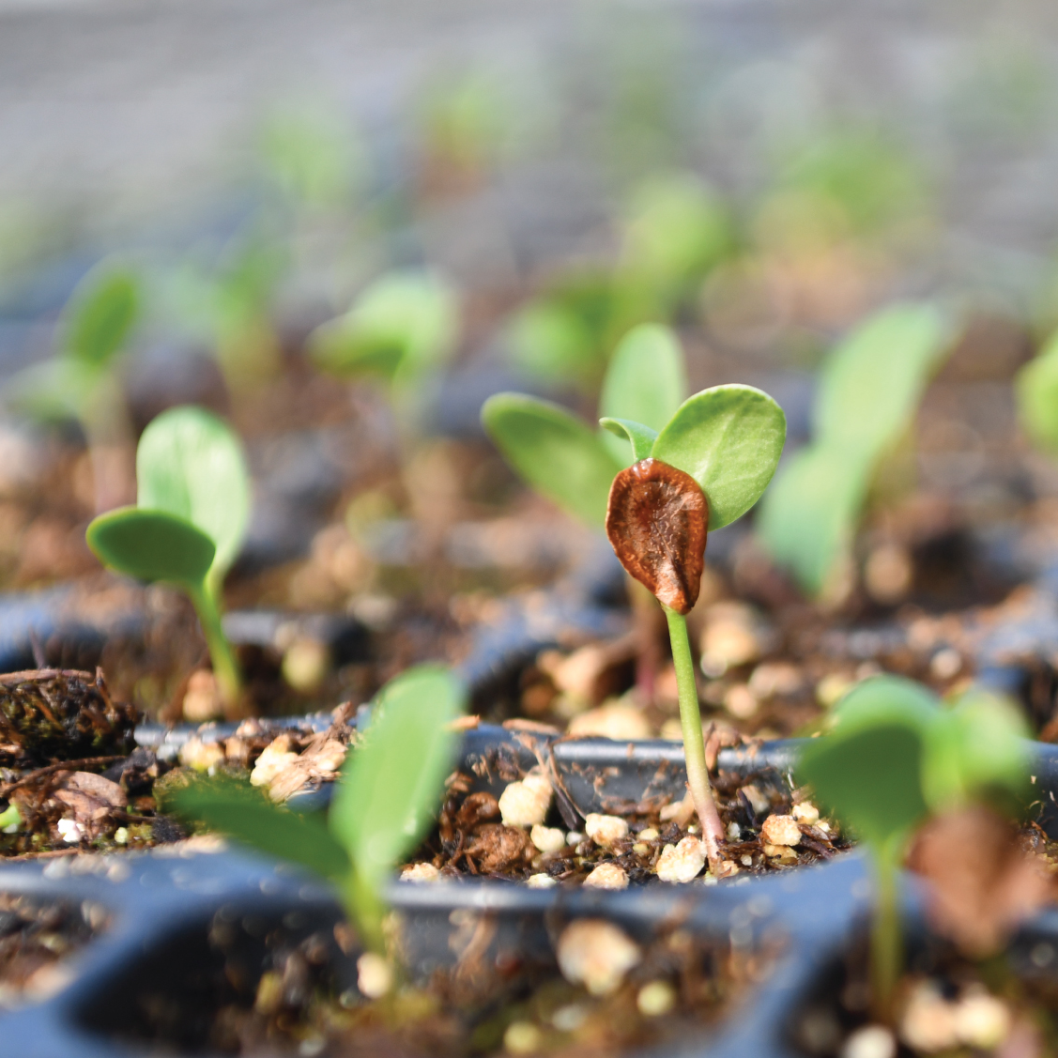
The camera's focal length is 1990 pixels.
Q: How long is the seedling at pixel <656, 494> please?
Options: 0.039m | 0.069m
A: 0.039m
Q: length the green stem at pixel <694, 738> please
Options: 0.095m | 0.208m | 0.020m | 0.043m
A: 0.020m
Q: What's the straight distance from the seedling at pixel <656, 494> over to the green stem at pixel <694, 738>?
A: 0.020m
